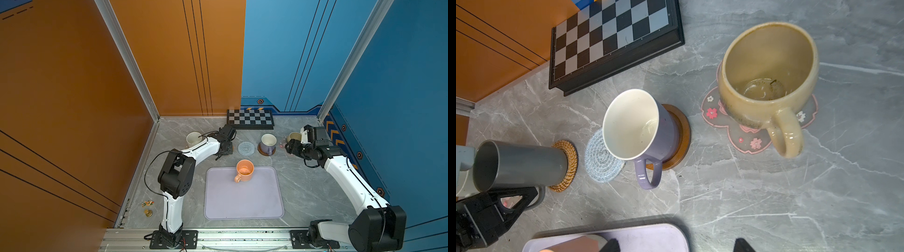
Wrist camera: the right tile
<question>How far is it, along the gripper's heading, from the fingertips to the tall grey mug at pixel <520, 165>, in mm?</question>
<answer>191 mm forward.</answer>
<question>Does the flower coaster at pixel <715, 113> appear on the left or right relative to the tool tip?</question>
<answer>Right, that's it.</answer>
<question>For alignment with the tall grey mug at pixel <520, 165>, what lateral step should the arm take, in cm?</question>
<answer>About 26.1 cm left.</answer>
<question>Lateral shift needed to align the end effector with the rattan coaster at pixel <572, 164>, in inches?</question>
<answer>About 8.5 in left, I think.</answer>
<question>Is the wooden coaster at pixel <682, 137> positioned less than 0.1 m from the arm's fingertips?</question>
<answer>nope</answer>
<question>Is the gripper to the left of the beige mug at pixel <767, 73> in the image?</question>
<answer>yep</answer>
